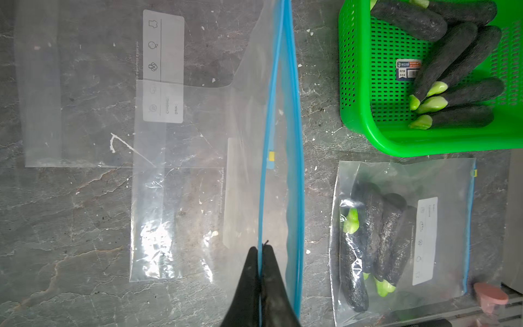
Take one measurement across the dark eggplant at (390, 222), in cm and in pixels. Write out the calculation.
Actual size ≈ 13.4 cm
Opposite edges: (384, 275), (395, 193)
Size in the image = sqrt((395 - 384)^2 + (275 - 193)^2) = 83 px
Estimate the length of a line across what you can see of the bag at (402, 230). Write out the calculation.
Actual size ≈ 26.4 cm
Opposite edges: (401, 164), (404, 309)
Size in the image = sqrt((404 - 401)^2 + (309 - 164)^2) = 145 px
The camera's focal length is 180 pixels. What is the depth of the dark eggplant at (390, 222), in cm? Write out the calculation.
Depth = focal length * actual size / size in the image = 180 * 13.4 / 83 = 29.1 cm
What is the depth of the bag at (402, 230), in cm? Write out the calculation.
Depth = focal length * actual size / size in the image = 180 * 26.4 / 145 = 32.8 cm
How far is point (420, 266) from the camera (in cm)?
35.3
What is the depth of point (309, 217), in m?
0.31
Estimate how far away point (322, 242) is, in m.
0.32
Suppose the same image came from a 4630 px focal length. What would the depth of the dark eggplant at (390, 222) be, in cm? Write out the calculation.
Depth = focal length * actual size / size in the image = 4630 * 13.4 / 83 = 747.5 cm
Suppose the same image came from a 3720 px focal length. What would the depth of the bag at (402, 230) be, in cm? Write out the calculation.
Depth = focal length * actual size / size in the image = 3720 * 26.4 / 145 = 677.3 cm
